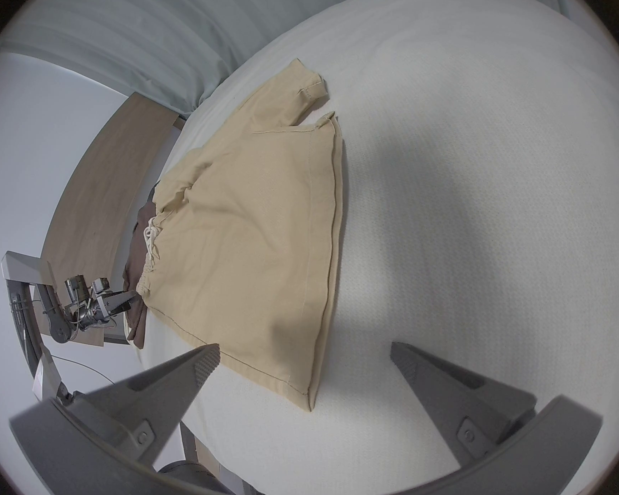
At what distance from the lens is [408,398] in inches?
2.70

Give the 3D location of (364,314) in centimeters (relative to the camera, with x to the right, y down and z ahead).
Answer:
(3.0, 3.6, 9.6)

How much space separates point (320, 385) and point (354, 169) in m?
0.145

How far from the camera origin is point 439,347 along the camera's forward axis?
7.0 cm

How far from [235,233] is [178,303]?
153mm

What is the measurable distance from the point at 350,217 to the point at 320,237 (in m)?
0.024

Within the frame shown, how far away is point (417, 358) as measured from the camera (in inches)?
2.45

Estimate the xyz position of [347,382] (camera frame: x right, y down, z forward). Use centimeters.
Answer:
(2.2, 7.5, 8.8)

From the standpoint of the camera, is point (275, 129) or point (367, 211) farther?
point (275, 129)

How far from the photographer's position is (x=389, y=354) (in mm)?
82

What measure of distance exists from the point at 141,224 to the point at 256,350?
60.1 centimetres

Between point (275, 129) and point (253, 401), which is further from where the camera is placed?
point (275, 129)

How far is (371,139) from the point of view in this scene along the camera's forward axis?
12.5 cm

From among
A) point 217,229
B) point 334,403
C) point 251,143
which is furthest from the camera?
point 217,229

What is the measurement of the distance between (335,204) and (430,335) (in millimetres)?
96

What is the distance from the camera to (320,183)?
0.133 meters

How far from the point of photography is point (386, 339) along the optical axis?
0.085 m

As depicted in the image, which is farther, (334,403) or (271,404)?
(271,404)

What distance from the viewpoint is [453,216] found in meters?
0.082

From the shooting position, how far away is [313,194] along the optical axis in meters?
0.136

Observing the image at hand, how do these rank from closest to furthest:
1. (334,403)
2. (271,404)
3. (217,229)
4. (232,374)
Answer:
1. (334,403)
2. (271,404)
3. (232,374)
4. (217,229)

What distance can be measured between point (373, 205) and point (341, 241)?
30 millimetres

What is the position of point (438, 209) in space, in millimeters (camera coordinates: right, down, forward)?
(70, -21, 87)
